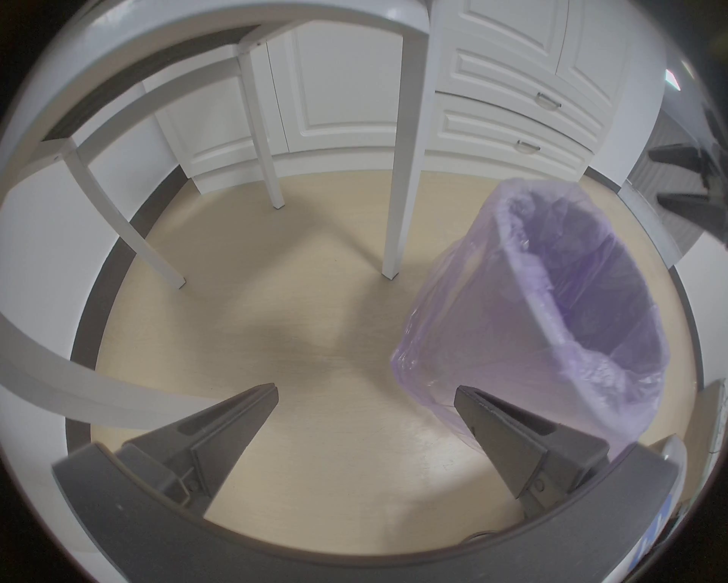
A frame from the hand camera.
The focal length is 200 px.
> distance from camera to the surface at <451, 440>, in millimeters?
~234 mm
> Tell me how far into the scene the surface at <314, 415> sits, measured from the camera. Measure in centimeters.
~25.6 cm
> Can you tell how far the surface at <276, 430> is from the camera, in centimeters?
~24.3 cm
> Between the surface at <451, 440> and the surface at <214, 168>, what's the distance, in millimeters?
~933 mm
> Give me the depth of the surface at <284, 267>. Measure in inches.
~15.4 in
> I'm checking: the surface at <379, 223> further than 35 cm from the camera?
yes
